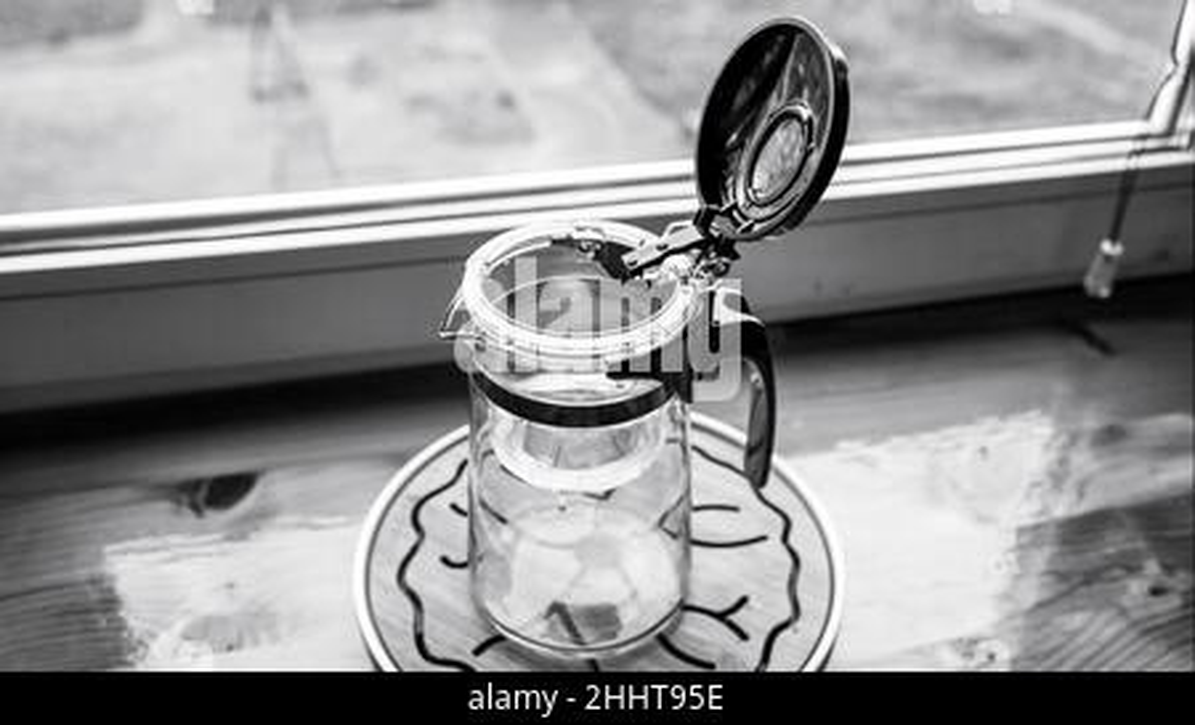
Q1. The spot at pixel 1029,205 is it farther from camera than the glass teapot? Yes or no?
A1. yes

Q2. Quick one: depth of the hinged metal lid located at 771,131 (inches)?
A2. 23.6 inches

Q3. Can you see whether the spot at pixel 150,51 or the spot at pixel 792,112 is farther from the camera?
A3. the spot at pixel 150,51

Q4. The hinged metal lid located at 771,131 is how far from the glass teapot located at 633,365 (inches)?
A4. 3.3 inches

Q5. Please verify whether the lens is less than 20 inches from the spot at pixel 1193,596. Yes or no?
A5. no

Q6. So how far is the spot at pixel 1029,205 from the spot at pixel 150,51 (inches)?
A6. 14.4 inches

